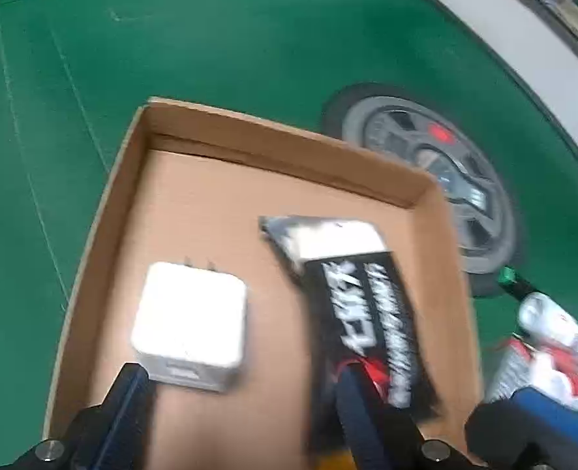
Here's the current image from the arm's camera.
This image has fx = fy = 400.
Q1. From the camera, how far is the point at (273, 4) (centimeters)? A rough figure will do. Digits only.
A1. 41

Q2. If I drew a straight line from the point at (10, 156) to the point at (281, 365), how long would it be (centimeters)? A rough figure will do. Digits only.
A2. 21

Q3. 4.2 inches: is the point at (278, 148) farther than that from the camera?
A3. yep

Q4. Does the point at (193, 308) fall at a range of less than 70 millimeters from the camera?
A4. nope

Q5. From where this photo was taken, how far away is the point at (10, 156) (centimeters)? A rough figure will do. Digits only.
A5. 21

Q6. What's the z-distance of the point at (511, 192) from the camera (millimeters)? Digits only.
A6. 373

